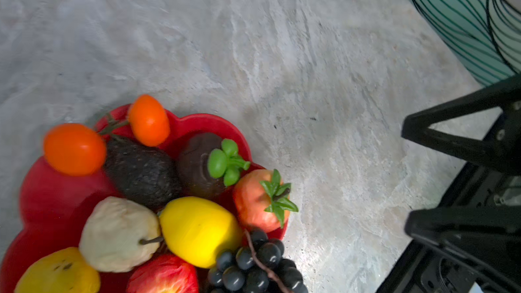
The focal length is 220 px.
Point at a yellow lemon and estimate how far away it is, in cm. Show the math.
Pixel: (201, 230)
Opposite edges: (164, 208), (227, 248)
Span in pixels = √((227 - 164)² + (248 - 208)²) = 75 px
Actual span ≈ 6.9 cm
Depth = focal length × actual span / span in pixels = 220 × 6.9 / 75 = 20.2 cm
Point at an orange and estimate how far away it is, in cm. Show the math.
Pixel: (149, 121)
Opposite edges: (131, 128), (166, 113)
Span in pixels = √((166 - 131)² + (128 - 113)²) = 38 px
Actual span ≈ 3.4 cm
Depth = focal length × actual span / span in pixels = 220 × 3.4 / 38 = 19.7 cm
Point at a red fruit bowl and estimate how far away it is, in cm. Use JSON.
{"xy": [59, 199], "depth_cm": 21.0}
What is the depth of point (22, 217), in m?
0.193
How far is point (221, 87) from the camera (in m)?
0.296
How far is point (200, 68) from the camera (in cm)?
29.6
